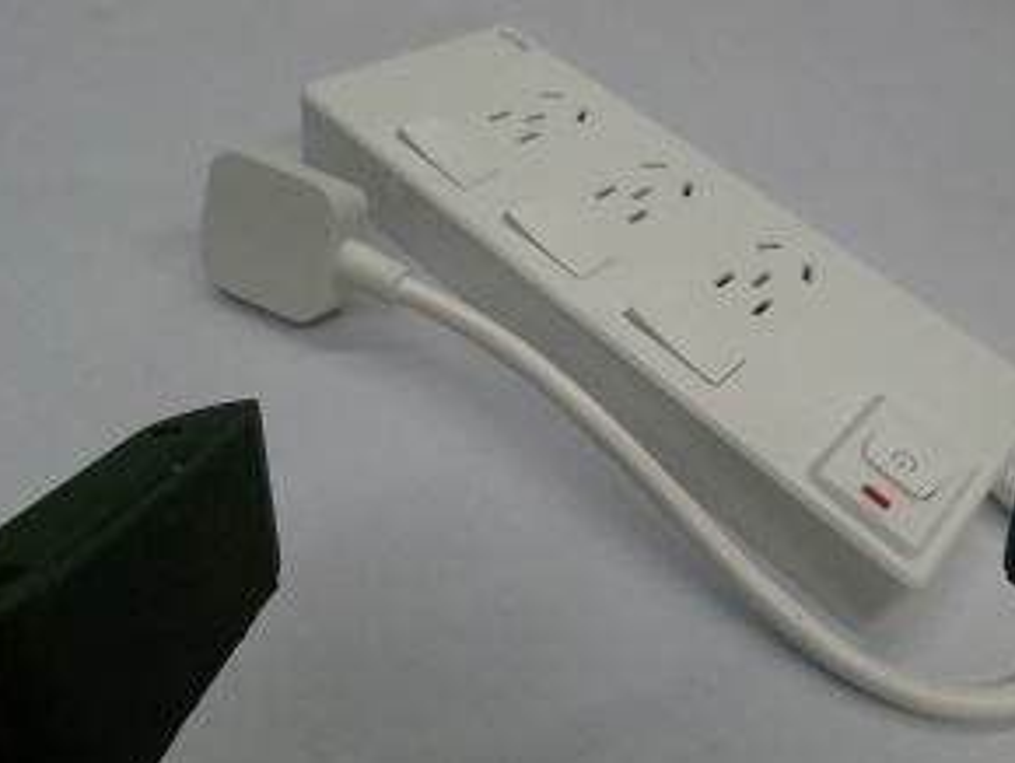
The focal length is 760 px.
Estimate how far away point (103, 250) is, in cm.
19.9
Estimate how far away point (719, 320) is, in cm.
19.4
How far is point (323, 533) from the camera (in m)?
0.163
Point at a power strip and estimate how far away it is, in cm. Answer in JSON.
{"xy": [820, 407], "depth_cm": 18.2}
